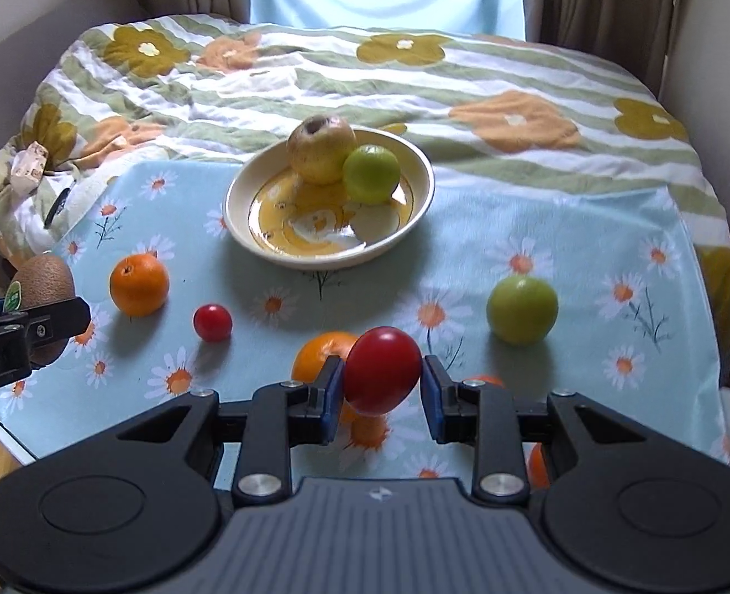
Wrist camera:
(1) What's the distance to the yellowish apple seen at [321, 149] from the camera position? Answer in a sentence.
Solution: The z-distance from the camera to the yellowish apple seen at [321, 149] is 36.2 centimetres.
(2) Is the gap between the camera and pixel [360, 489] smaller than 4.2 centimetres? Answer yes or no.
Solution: no
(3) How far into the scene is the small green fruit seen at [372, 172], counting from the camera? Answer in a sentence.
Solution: The small green fruit seen at [372, 172] appears at a camera distance of 35.4 centimetres.
